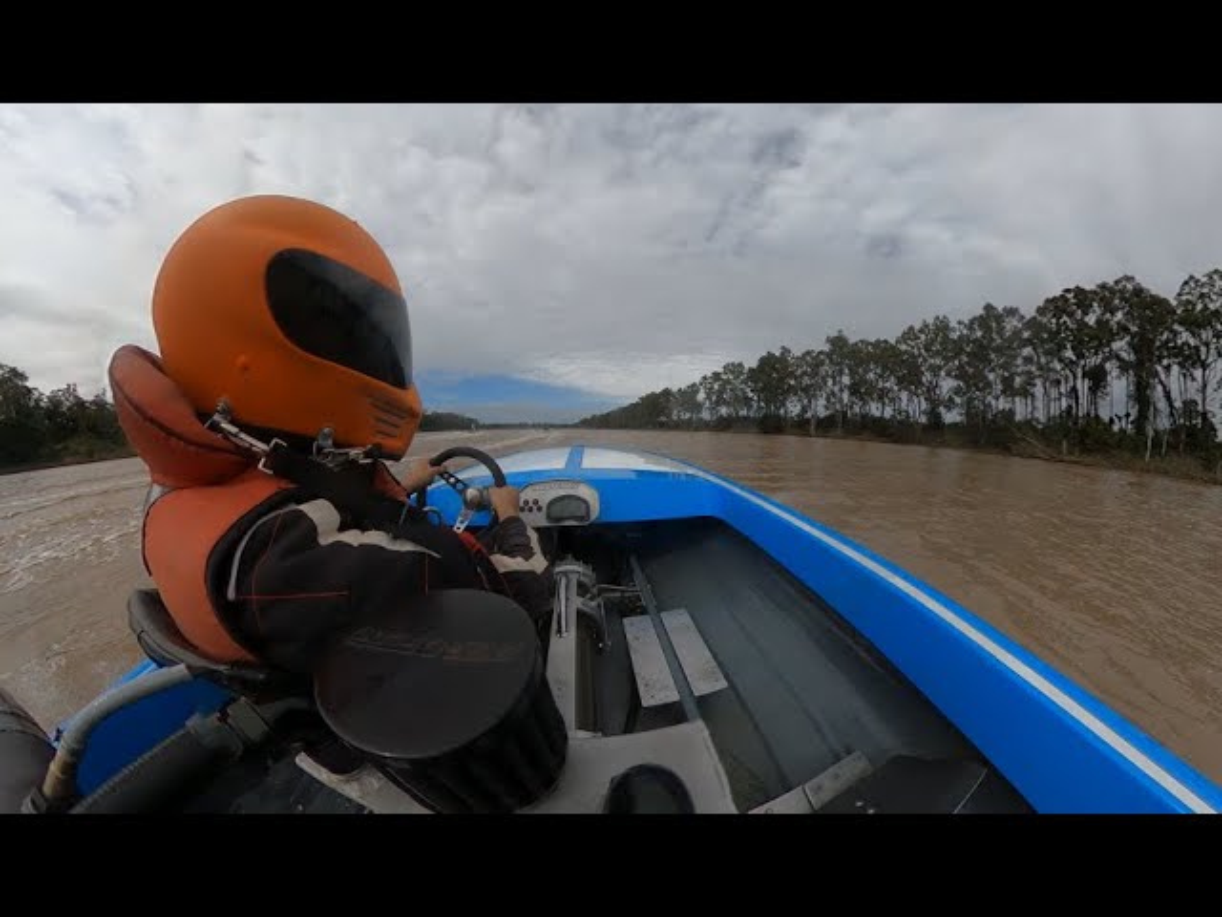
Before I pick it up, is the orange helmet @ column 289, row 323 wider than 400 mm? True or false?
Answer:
false
